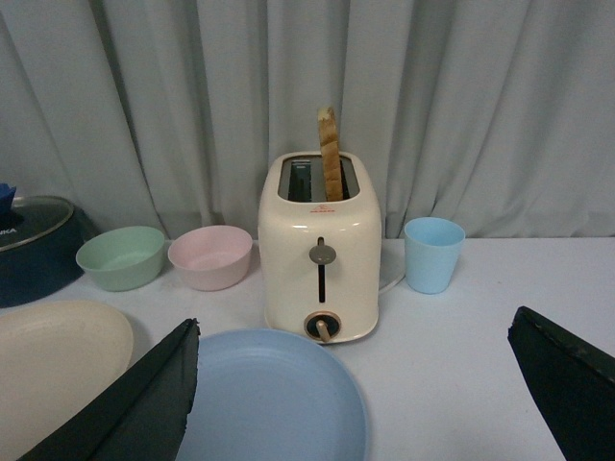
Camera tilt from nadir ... 59°
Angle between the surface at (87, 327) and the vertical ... 61°
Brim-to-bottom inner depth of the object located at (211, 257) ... 0.042 m
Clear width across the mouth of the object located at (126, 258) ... 0.106 m
